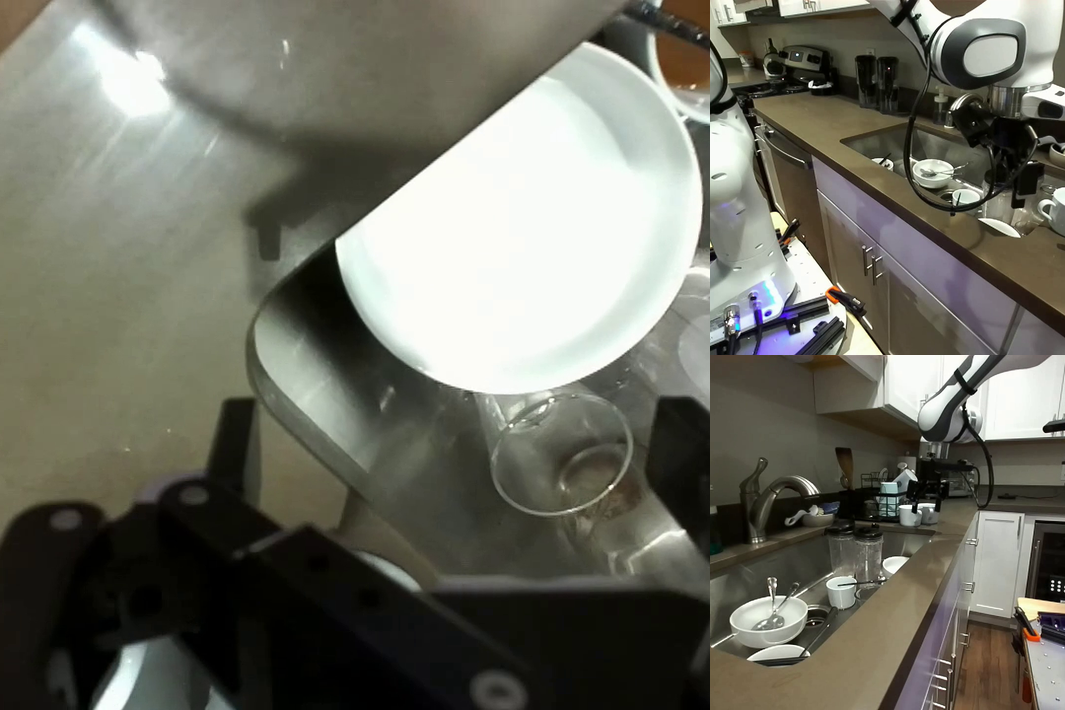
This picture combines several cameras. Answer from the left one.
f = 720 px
Say the depth of the white bowl at pixel column 536, row 237.
a) 28.1 inches
b) 57.0 inches
c) 13.9 inches
d) 115.4 inches
Answer: c
Relative to the spot at pixel column 132, row 246, how far back does the spot at pixel column 601, row 285 sit?
a) 1.5 inches
b) 3.7 inches
c) 6.0 inches
d) 2.3 inches
Answer: c
How much distance separates the camera from the spot at pixel column 352, row 423?
a) 76.2 inches
b) 15.3 inches
c) 44.7 inches
d) 26.2 inches
Answer: b
I need to know which of the spot at pixel column 84, row 488 and the spot at pixel column 50, row 189 is farther from the camera.
a) the spot at pixel column 50, row 189
b) the spot at pixel column 84, row 488
Answer: b
Which is at a greater distance from the camera, the spot at pixel column 639, row 248 or the spot at pixel column 377, row 541?
a) the spot at pixel column 377, row 541
b) the spot at pixel column 639, row 248
Answer: b
